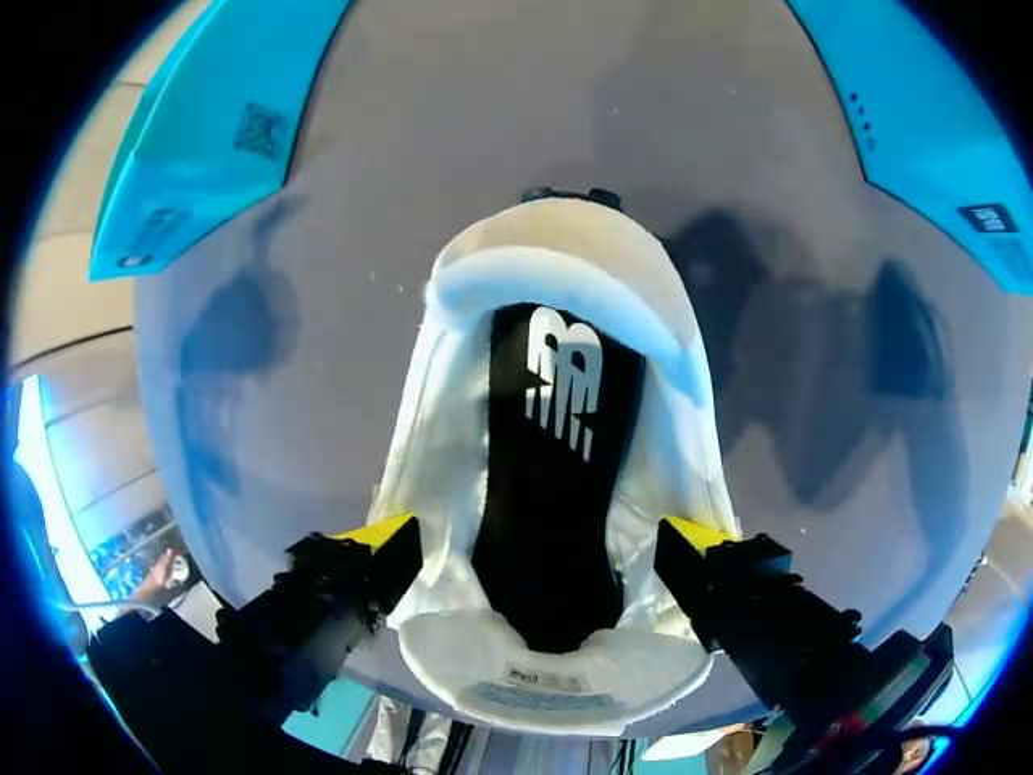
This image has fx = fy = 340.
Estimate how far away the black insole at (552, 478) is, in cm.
14.1
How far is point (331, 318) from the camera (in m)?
0.183
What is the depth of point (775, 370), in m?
0.152
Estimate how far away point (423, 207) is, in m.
0.158
